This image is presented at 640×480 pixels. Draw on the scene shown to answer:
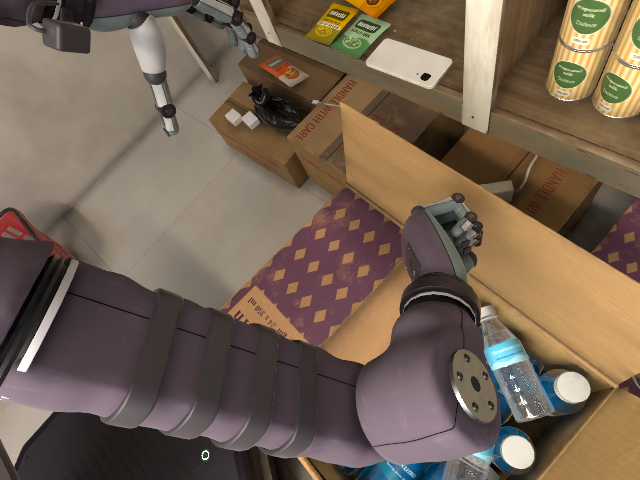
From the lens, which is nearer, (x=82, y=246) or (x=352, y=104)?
(x=352, y=104)

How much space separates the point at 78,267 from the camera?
0.716 feet

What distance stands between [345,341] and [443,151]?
698 mm

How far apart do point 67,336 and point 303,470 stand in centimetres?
91.5

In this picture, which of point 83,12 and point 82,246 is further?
point 82,246

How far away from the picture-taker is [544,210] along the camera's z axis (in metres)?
0.835

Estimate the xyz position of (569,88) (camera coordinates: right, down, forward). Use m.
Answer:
(0.391, -0.238, 0.647)

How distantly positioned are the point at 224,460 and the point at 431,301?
64.3 cm

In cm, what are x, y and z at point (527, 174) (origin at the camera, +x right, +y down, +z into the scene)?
(43.7, -13.8, 86.8)

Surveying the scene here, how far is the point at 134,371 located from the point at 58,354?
3.6cm

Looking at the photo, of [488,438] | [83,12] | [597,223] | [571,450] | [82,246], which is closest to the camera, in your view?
[488,438]

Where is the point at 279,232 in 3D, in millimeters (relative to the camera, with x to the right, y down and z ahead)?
(-123, -23, 1256)

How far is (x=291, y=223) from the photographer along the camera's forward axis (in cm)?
125.7

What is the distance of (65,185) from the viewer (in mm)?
1506

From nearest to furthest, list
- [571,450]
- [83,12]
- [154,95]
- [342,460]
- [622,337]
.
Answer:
[342,460], [83,12], [154,95], [622,337], [571,450]

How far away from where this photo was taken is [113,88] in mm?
1453

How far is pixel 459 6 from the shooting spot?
82.3 cm

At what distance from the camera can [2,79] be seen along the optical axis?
3.967 ft

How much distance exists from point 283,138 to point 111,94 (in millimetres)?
707

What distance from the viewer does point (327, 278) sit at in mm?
706

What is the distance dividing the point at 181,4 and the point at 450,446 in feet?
1.397

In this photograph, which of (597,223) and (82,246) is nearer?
(597,223)

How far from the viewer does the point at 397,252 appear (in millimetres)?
690
